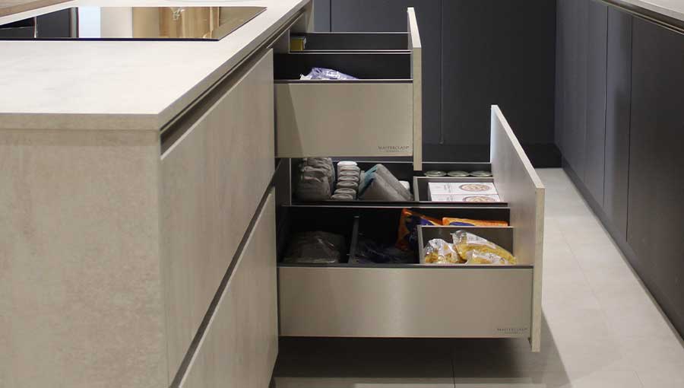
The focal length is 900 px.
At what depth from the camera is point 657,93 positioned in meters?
2.64

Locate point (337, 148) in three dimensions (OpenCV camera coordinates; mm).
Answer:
(-10, -106, 2111)

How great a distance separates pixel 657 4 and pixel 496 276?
985mm

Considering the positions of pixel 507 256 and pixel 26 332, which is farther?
pixel 507 256

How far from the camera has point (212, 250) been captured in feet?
4.14

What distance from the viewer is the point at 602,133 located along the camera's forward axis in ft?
11.2

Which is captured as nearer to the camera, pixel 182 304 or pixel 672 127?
pixel 182 304

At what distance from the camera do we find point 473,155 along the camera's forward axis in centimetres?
470

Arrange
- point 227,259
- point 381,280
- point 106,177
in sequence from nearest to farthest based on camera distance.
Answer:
point 106,177 → point 227,259 → point 381,280

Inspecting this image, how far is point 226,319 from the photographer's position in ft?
4.55

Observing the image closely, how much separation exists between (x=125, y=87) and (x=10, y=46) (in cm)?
45

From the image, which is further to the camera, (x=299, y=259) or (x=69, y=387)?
(x=299, y=259)

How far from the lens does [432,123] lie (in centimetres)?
468

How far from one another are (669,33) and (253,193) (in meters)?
1.41

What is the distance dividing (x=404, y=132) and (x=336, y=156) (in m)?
0.17

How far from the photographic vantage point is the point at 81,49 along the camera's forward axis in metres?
1.41

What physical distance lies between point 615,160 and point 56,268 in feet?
8.47

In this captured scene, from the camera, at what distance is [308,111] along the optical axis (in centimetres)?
208

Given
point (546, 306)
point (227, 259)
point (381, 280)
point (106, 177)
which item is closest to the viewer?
point (106, 177)

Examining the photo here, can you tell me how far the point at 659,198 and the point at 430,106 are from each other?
7.13 feet

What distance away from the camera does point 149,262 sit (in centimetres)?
95

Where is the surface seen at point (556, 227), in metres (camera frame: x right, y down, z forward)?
(0.84, 0.13, 3.51)

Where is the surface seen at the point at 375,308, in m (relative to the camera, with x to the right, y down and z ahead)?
(0.08, 0.27, 2.16)
